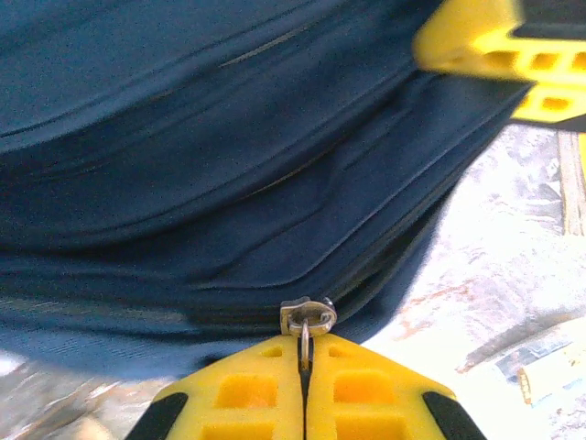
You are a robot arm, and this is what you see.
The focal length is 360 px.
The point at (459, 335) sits 22.8 cm from the camera.
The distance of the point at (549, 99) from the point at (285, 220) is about 10.5 cm.
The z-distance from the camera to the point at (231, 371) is 7.1 cm.
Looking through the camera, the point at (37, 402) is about 14.6 cm away.
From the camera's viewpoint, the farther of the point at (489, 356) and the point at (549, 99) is the point at (489, 356).
